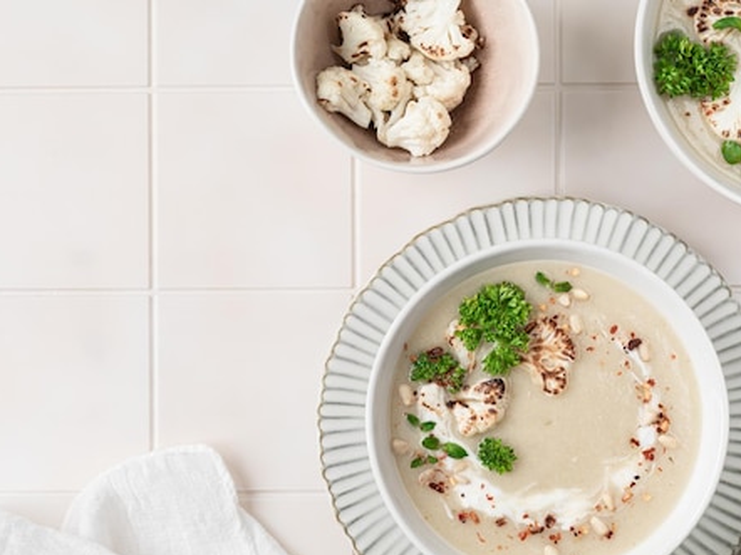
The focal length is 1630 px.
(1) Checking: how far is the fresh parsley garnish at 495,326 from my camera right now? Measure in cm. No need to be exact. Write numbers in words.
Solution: Seventy-eight centimetres
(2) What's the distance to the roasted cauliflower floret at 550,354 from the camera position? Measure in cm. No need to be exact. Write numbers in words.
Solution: Seventy-eight centimetres
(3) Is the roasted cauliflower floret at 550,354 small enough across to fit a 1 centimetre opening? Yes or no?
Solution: No
